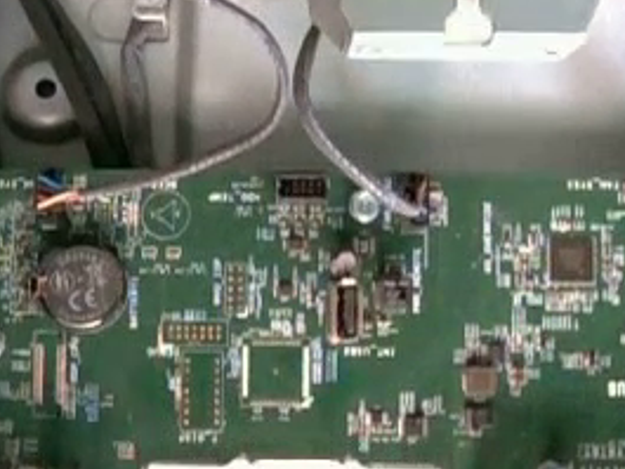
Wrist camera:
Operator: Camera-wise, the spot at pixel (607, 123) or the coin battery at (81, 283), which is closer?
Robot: Of the spot at pixel (607, 123) and the coin battery at (81, 283), the one in front from the camera's view is the coin battery at (81, 283).
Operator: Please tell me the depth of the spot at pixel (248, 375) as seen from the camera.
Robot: Relative to the camera, the spot at pixel (248, 375) sits at a depth of 23.3 cm.
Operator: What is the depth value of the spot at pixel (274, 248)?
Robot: From the viewpoint of this photo, the spot at pixel (274, 248) is 23.7 cm away.
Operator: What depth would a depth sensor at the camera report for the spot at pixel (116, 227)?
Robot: From the lens, the spot at pixel (116, 227) is about 23.5 cm away.
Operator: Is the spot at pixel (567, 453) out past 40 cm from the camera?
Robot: No.
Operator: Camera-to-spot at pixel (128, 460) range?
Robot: In this image, the depth of the spot at pixel (128, 460) is roughly 22.8 cm.
